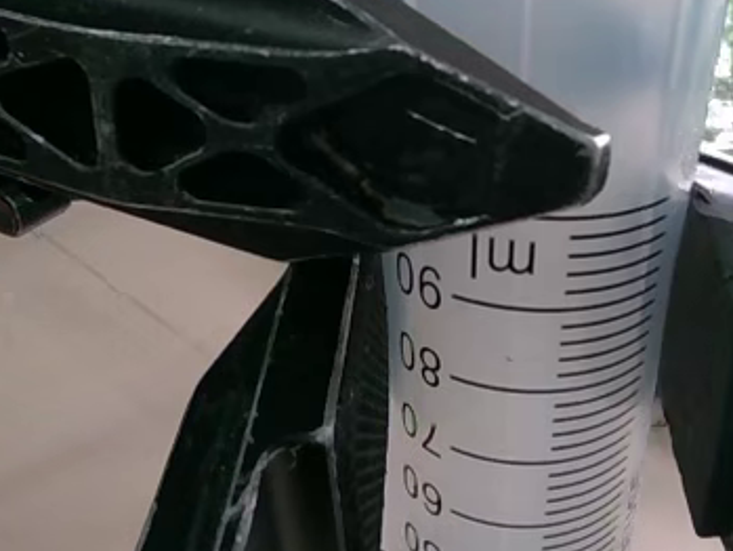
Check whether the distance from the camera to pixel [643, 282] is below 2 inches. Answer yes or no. no
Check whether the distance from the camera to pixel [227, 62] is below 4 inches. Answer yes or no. yes
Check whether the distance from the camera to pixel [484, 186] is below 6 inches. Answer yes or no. yes
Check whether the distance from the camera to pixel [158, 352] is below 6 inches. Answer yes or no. no
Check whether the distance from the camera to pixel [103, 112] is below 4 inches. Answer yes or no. yes
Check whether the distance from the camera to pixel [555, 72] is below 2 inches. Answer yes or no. no
